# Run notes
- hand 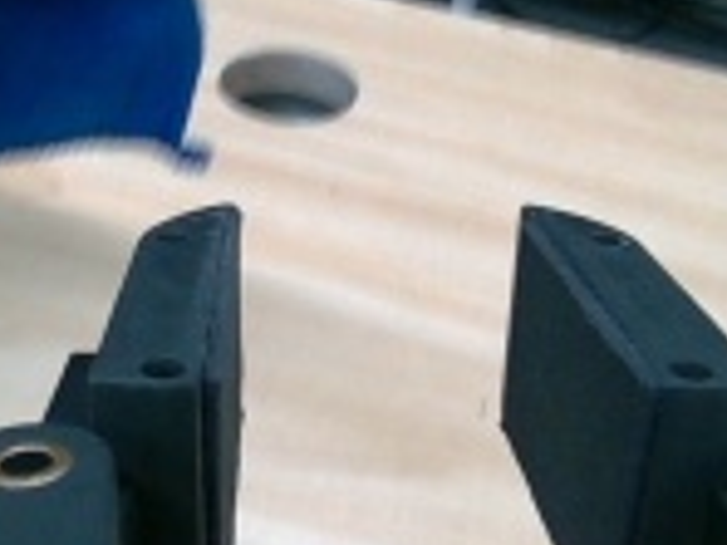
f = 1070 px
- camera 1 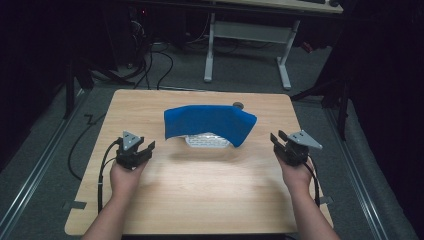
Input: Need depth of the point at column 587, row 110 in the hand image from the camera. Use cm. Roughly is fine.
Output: 39 centimetres
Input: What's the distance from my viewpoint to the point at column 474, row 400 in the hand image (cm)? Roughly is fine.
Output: 27 centimetres
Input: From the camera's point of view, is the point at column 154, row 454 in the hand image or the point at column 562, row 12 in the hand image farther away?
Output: The point at column 562, row 12 in the hand image
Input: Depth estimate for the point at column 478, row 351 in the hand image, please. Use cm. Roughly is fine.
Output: 29 centimetres
